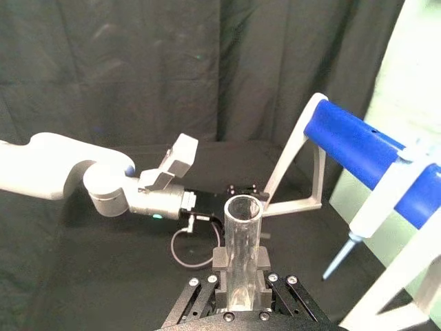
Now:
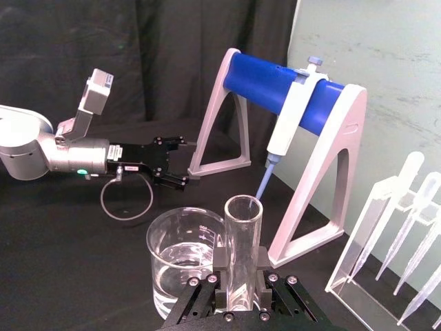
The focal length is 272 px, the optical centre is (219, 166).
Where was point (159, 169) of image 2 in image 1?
hidden
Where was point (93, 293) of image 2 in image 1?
out of view
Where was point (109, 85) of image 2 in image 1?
[193, 154]
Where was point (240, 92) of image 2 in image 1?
[323, 147]
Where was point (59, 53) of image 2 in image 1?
[145, 77]
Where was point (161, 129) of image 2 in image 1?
[231, 152]
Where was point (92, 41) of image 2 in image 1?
[175, 66]
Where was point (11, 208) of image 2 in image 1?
[94, 231]
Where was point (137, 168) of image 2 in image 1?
[208, 218]
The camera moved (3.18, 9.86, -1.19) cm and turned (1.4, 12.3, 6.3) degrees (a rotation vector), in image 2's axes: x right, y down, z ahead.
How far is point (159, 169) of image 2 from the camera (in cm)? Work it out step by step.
Match in image 1: hidden, so can't triangulate
Depth ≈ 43.4 cm
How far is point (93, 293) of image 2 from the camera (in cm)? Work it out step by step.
Match in image 1: out of view, so can't triangulate
Depth ≈ 35.7 cm
